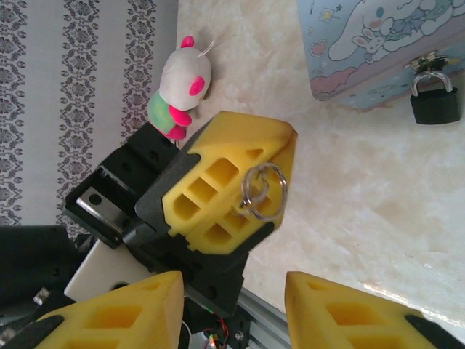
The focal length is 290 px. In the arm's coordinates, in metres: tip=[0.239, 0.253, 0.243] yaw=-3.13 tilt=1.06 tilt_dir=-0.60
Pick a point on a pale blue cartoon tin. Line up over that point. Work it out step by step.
Pale blue cartoon tin: at (364, 51)
Spot straight below the gripper: right of the image
Offset right in the image: about -0.040 m
Offset up in the image: about 0.144 m
Image right, in the arm's axes = (cos(yaw), sin(yaw)) = (cos(-3.13), sin(-3.13)) = (-1.000, -0.012)
Image up, in the arm's axes = (-sin(yaw), cos(yaw)) = (0.012, -1.000)
Move = offset right * image right + offset up * image up = -0.040 * (-1.000, -0.012) + 0.144 * (0.012, -1.000) = (0.042, -0.144) m
Goal = tip + move = (0.239, 0.253) + (0.042, -0.144) = (0.281, 0.109) m
Length of the move = sqrt(0.042^2 + (-0.144)^2) = 0.150 m
Already lined up (within 0.02 m)? 0.150 >= 0.02, so no
